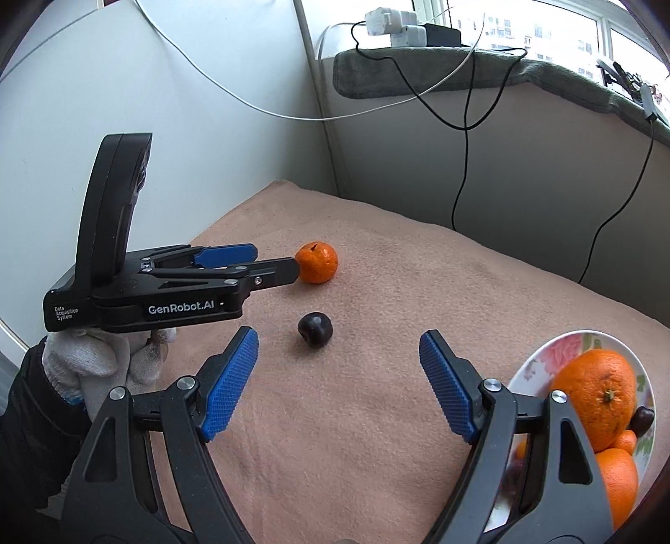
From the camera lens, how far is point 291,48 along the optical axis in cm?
31.0

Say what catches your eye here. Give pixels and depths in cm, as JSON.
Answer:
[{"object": "dark plum", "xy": [315, 329], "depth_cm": 18.8}, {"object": "floral plate", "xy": [540, 364], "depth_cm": 12.1}]

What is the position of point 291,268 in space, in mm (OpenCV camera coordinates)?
(-32, 3, 178)

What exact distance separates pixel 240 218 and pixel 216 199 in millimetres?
48

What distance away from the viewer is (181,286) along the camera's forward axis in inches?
4.71

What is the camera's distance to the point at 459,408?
0.067 metres

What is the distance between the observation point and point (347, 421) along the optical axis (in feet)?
0.502

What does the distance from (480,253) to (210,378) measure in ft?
0.812

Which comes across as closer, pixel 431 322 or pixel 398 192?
pixel 431 322

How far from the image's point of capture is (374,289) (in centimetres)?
22.4

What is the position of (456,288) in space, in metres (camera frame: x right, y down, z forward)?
(0.105, 0.021, 0.210)

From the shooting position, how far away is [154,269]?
0.418ft

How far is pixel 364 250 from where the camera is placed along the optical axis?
0.264m

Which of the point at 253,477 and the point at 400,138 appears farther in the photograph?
the point at 400,138

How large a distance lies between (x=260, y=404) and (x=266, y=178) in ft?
1.114

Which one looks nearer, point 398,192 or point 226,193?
point 226,193

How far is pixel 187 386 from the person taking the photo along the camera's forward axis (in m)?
0.068

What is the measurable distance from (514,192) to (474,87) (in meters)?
0.153
